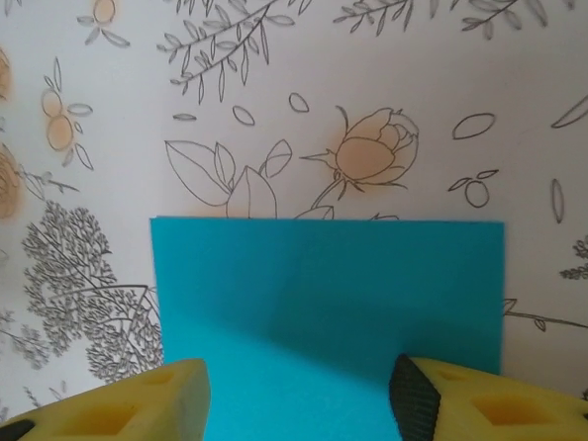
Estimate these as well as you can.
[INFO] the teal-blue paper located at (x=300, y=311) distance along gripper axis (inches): 0.5
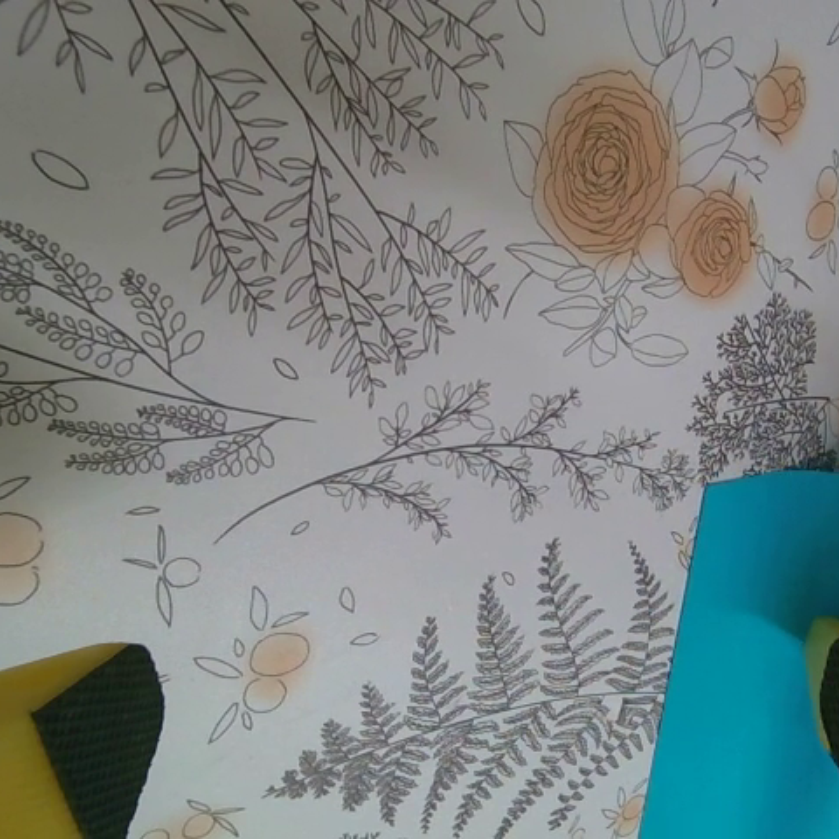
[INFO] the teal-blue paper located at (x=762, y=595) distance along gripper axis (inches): 4.3
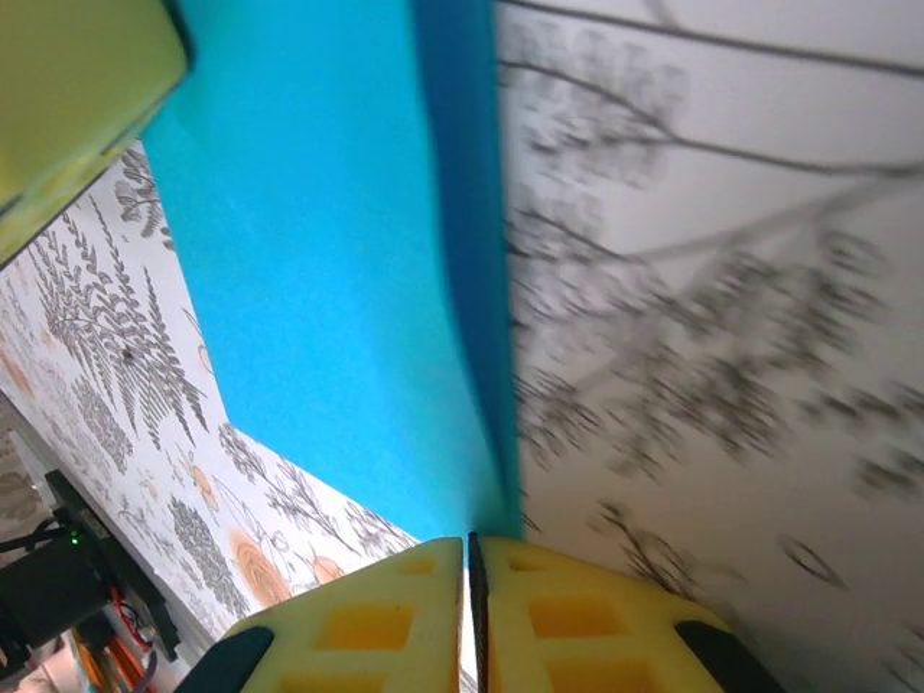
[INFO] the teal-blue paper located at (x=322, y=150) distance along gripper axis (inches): 0.6
